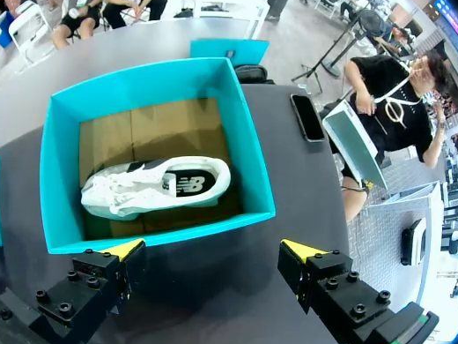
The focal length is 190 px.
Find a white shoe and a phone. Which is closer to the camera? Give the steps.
White shoe: pixel (156, 189), depth ≈ 27.7 cm
Phone: pixel (306, 117), depth ≈ 47.1 cm
Comparison: 27.7 < 47.1
Closer to the camera: white shoe
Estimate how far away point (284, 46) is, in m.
1.651
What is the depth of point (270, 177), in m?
0.420
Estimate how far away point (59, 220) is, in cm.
24.3
